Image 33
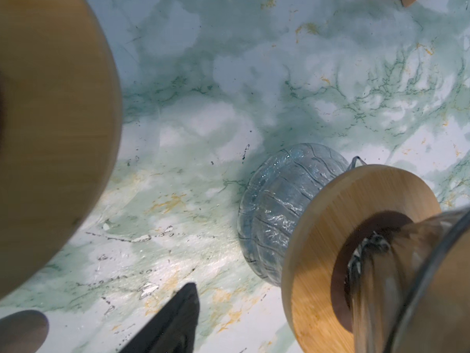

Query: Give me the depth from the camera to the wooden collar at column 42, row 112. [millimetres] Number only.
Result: 71
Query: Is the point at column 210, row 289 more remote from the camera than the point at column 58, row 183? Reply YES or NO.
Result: YES
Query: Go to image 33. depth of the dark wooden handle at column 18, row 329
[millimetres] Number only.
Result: 149
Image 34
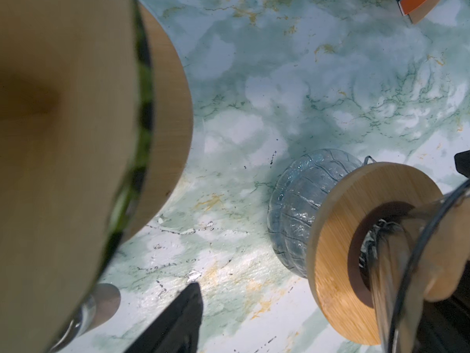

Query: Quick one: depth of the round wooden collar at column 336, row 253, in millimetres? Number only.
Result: 136
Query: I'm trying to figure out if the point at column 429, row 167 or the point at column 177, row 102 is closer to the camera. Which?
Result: point at column 177, row 102
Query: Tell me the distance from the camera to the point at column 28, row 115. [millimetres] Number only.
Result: 101
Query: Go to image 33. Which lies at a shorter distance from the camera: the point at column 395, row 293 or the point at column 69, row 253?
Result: point at column 395, row 293
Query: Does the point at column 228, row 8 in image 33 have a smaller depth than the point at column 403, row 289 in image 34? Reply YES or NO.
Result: NO
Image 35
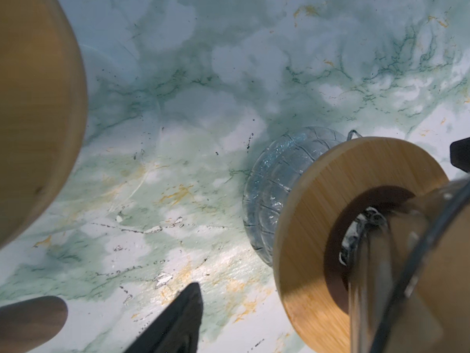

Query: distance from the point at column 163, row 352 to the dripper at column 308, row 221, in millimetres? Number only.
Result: 60
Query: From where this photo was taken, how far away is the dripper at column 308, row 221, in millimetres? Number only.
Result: 106
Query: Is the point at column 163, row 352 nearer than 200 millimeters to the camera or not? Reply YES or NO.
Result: YES
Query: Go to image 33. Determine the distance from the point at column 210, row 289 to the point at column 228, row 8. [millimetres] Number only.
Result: 200
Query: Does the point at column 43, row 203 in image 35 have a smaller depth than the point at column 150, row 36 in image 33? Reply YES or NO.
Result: YES
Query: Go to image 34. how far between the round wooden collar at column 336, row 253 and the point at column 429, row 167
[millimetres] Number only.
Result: 210
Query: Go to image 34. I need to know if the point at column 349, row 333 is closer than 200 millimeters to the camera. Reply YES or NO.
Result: YES
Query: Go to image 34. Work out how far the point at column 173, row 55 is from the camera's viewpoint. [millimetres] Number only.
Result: 100
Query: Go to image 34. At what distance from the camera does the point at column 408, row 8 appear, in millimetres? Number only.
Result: 217
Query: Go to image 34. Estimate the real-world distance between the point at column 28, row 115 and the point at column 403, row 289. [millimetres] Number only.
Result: 126
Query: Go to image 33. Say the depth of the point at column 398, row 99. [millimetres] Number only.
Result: 229
